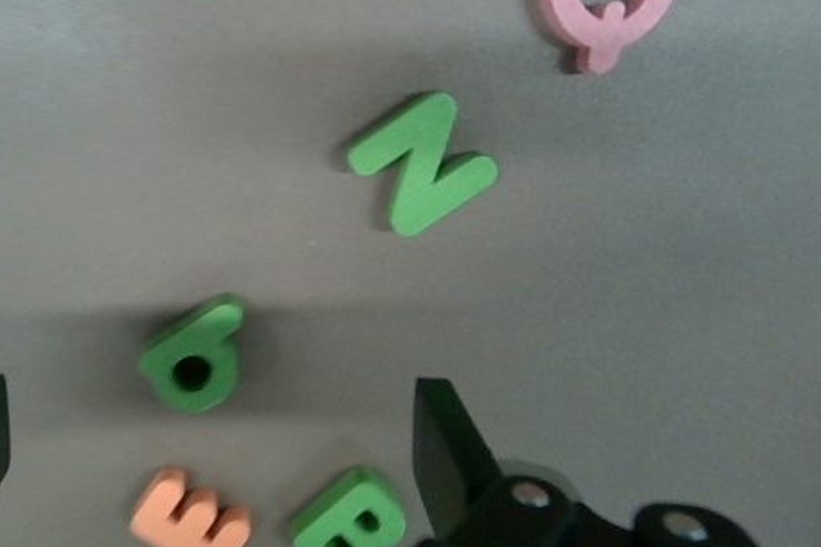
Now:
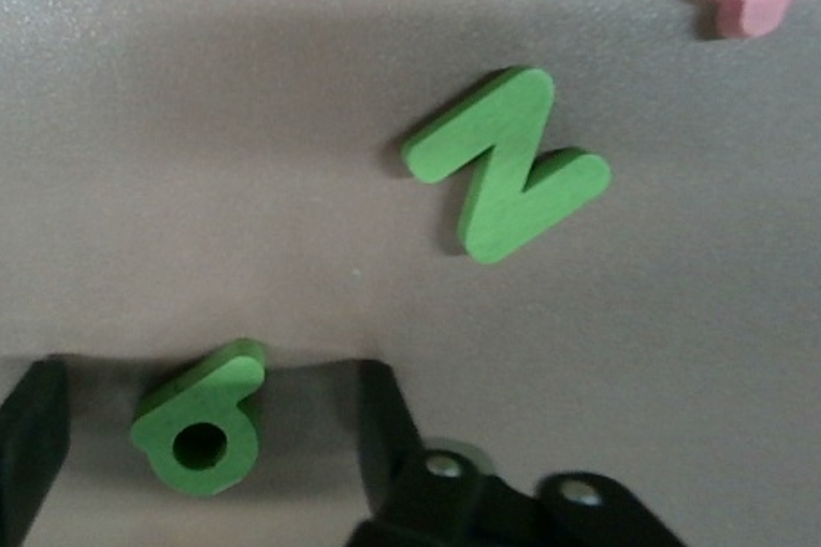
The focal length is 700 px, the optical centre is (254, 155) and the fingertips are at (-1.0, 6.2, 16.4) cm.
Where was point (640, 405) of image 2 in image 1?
[524, 347]
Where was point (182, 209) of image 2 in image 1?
[181, 194]
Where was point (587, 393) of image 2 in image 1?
[485, 337]
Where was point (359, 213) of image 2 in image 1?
[314, 198]
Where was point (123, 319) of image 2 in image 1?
[134, 277]
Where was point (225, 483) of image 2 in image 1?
[211, 402]
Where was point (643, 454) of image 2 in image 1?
[526, 385]
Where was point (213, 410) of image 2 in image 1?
[203, 346]
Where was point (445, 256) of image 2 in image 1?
[377, 231]
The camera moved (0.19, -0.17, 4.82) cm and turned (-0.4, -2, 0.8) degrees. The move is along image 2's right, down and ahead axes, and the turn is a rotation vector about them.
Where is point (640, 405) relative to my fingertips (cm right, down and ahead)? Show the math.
Match in image 1: (524, 347)
Lens distortion: small
Without the rotation = (524, 347) rotated by (0.4, 2, -0.8) degrees = (555, 340)
Shift in x = 555 − 640 = -85 px
Pixels from centre = 555 − 254 = 301 px
Depth = (focal length × move right − pixels from centre × move ahead) ÷ shift = (700 × 0.19 − 301 × 4.82) ÷ (-85) = (133 − 1450.82) ÷ (-85) = -1317.82 ÷ (-85) = 15.5 cm
Right of the camera = (x − centre x) × depth ÷ focal length = (640 − 254) × 15.5 ÷ 700 = 8.5 cm
Down from the camera = (y − centre y) × depth ÷ focal length = (405 − 155) × 15.5 ÷ 700 = 5.5 cm
Offset = (right, down, depth) − fingertips = (8.5, 5.5, 15.5) − (-1.0, 6.2, 16.4) = (9.5, -0.7, -0.9) cm
Between the fingers? no
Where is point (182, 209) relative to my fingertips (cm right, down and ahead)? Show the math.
Match in image 1: (181, 194)
Lens distortion: small
Without the rotation = (181, 194) rotated by (0.4, 2, -0.8) degrees = (206, 190)
Shift in x = 206 − 182 = 24 px
Pixels from centre = 206 − 254 = -48 px
Depth = (focal length × move right − pixels from centre × move ahead) ÷ shift = (700 × 0.19 − (-48) × 4.82) ÷ 24 = (133 − (-231.36)) ÷ 24 = 364.36 ÷ 24 = 15.2 cm
Right of the camera = (x − centre x) × depth ÷ focal length = (182 − 254) × 15.2 ÷ 700 = -1.6 cm
Down from the camera = (y − centre y) × depth ÷ focal length = (209 − 155) × 15.2 ÷ 700 = 1.2 cm
Offset = (right, down, depth) − fingertips = (-1.6, 1.2, 15.2) − (-1.0, 6.2, 16.4) = (-0.6, -5.0, -1.2) cm
Between the fingers? no
